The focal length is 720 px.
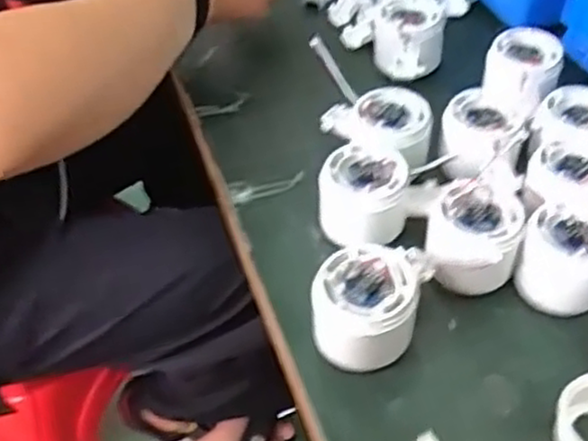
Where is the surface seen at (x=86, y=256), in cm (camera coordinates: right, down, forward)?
(-19.1, 3.3, 69.1)

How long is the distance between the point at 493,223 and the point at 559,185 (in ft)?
0.199

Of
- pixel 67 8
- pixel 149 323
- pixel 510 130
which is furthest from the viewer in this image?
pixel 149 323

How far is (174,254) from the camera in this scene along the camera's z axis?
687 mm

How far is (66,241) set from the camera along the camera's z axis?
689mm

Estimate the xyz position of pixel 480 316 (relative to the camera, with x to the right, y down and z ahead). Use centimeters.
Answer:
(11.9, 6.1, 44.9)

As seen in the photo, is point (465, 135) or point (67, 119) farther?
point (465, 135)

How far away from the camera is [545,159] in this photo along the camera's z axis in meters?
0.479

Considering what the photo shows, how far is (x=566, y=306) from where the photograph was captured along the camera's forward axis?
44.3cm

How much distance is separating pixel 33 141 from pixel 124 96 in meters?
0.076

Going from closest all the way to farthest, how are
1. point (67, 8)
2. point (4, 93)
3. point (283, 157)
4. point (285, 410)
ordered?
point (4, 93) < point (67, 8) < point (283, 157) < point (285, 410)

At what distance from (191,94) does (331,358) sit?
11.31 inches

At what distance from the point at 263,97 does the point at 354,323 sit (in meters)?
0.273

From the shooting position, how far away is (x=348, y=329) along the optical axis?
1.296ft

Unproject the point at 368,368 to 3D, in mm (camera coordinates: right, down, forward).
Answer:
(45, 87, 424)

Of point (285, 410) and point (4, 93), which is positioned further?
point (285, 410)

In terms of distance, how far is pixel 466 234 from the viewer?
0.435 metres

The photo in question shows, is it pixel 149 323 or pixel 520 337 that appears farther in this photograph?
pixel 149 323

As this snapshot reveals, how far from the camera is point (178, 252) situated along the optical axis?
0.687 m

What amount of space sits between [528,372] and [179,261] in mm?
367

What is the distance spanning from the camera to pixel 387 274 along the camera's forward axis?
41.7 centimetres

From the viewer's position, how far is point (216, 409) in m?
0.889

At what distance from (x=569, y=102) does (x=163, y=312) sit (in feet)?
1.353
